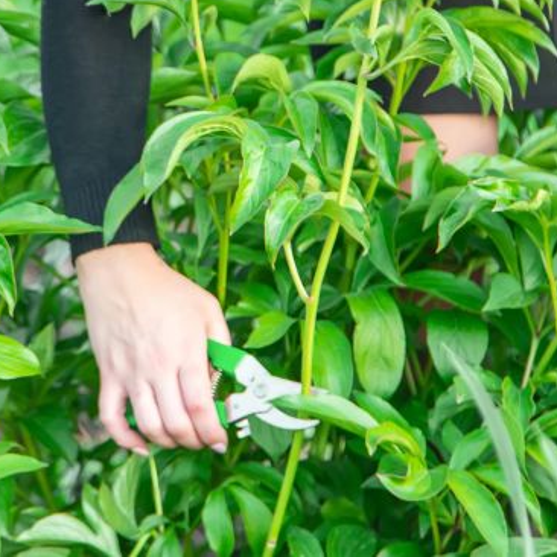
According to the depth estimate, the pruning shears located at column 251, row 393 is 7 feet from the camera.
